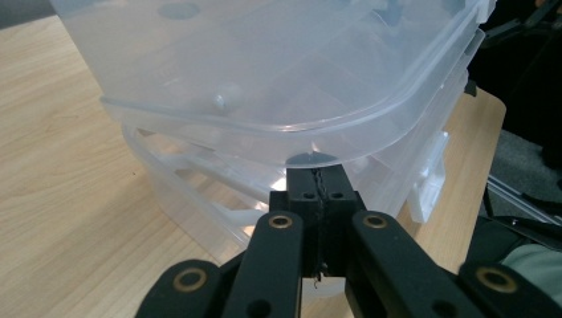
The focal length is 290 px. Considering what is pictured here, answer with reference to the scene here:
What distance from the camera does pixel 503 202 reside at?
119.3 cm

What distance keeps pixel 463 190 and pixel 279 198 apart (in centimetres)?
33.8

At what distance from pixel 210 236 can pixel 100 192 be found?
0.115 meters

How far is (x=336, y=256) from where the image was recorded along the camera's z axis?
0.082 metres

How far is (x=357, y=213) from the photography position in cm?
7.7

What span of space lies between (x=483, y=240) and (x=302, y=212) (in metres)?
0.425

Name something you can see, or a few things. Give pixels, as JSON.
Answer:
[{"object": "storage box", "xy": [277, 85]}]

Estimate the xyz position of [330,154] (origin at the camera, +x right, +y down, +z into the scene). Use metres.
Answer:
(0.017, -0.001, 0.098)

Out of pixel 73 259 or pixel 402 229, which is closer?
pixel 402 229

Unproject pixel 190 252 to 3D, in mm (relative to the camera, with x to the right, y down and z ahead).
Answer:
(-77, 81, 246)

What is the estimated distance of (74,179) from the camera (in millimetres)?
266

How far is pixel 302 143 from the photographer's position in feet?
0.315

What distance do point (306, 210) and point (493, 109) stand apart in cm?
52.1

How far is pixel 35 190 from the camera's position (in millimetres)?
254

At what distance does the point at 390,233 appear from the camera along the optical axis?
68 mm

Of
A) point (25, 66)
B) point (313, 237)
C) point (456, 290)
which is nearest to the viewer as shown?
point (456, 290)

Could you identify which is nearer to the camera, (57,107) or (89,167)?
(89,167)

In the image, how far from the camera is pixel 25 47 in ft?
1.175
